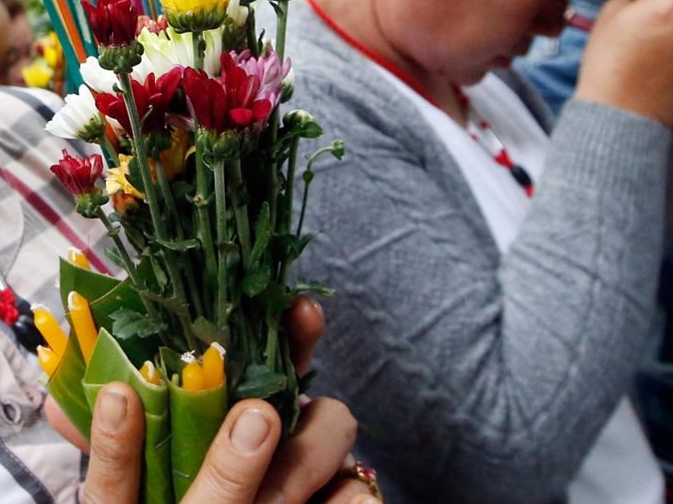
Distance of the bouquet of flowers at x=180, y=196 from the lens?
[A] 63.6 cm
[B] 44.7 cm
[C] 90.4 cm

[B] 44.7 cm

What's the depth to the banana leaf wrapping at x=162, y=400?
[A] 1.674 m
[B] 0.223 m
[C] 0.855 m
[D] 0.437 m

[D] 0.437 m

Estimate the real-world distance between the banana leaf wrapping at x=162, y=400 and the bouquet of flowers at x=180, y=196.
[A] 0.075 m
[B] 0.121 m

[A] 0.075 m

